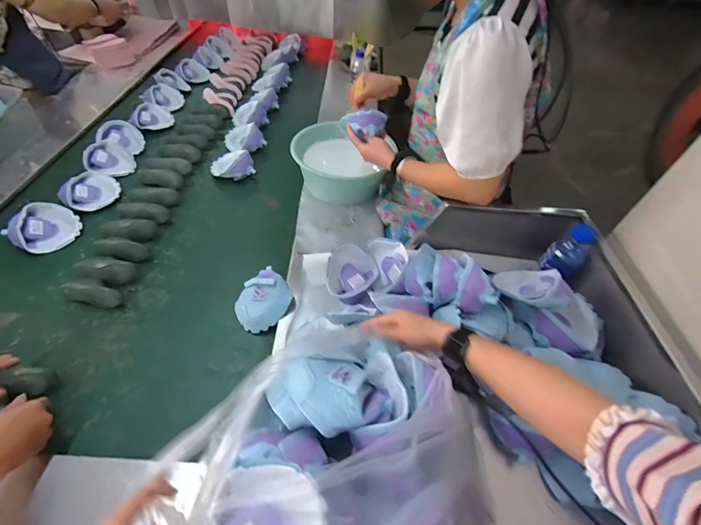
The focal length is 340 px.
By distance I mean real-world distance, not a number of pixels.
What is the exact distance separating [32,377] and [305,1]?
2.009 meters

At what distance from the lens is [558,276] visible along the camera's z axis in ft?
2.127

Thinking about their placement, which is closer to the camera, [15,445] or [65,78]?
[15,445]

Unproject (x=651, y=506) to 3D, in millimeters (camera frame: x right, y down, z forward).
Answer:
(225, 183, 256)

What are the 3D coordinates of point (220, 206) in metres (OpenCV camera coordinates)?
(-0.390, -0.168, 1.024)

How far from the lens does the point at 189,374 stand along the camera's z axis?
2.297 feet

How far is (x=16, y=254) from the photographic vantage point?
2.765 ft

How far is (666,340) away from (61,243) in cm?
130.4

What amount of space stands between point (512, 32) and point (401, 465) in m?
0.676

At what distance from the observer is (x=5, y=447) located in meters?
0.489

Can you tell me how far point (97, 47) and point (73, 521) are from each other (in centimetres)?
168.9

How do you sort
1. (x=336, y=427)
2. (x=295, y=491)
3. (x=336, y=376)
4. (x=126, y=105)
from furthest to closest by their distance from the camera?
(x=126, y=105)
(x=336, y=376)
(x=336, y=427)
(x=295, y=491)

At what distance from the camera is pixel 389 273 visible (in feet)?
2.511

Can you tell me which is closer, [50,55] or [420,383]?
[420,383]

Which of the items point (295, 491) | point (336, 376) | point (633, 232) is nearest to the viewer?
point (295, 491)

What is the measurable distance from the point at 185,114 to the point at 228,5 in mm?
959

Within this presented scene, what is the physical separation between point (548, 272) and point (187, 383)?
77.4cm

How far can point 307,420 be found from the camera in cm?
41.1

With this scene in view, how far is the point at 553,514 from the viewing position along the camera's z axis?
546 millimetres

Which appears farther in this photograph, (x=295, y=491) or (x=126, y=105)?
(x=126, y=105)

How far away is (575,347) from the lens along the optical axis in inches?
25.12

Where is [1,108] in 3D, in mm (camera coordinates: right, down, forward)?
(-1074, -474, 1050)

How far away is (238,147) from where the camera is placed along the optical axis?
1.210 m
